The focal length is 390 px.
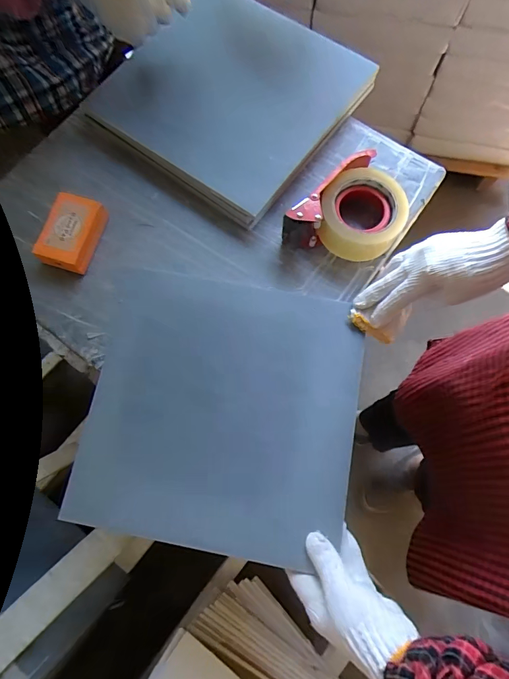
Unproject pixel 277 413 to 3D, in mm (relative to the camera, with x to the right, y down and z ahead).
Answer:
(28, 87, 455)

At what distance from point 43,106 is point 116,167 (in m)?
0.211

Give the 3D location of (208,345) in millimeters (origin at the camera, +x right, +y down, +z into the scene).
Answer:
(-57, 8, 476)

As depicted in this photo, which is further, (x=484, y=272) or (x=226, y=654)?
(x=226, y=654)

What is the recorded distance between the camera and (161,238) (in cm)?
52.0

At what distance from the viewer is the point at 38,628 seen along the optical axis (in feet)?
1.730

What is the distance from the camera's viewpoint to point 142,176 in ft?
1.827

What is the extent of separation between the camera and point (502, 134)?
108.1 cm

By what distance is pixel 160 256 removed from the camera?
1.669 ft

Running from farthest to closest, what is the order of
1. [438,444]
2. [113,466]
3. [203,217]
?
1. [438,444]
2. [203,217]
3. [113,466]

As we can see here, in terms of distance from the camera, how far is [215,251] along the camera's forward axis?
0.510 meters

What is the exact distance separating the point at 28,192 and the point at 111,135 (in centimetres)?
14.3

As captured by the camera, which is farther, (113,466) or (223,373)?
(223,373)

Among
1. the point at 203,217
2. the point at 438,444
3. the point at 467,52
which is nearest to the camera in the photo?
the point at 203,217

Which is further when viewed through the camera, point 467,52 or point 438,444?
point 467,52

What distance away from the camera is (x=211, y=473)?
427 millimetres

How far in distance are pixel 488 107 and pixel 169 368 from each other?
1.122 m

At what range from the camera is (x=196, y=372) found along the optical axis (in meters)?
0.466

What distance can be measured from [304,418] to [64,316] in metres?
0.330

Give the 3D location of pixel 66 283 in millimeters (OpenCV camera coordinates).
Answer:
(-248, -74, 508)

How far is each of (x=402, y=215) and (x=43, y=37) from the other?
64.4 cm

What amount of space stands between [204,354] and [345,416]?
0.602 ft

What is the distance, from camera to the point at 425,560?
22.42 inches
